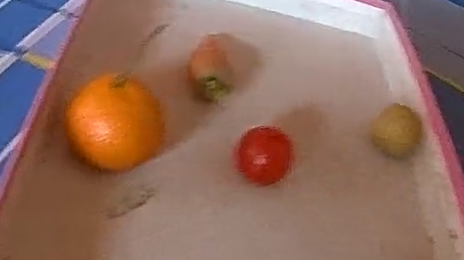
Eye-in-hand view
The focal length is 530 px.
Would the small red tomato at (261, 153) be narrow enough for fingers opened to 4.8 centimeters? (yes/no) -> yes
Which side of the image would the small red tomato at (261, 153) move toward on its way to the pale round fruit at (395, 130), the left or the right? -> right
